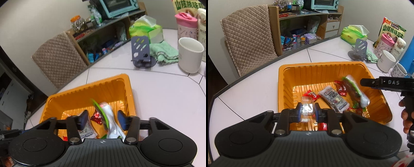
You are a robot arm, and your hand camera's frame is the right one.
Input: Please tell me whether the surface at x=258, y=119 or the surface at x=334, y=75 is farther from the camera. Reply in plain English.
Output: That would be the surface at x=334, y=75.
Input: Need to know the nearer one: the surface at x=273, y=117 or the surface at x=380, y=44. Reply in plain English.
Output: The surface at x=273, y=117 is closest.
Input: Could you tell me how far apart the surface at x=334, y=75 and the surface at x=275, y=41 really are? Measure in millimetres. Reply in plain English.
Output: That's roughly 747 millimeters.
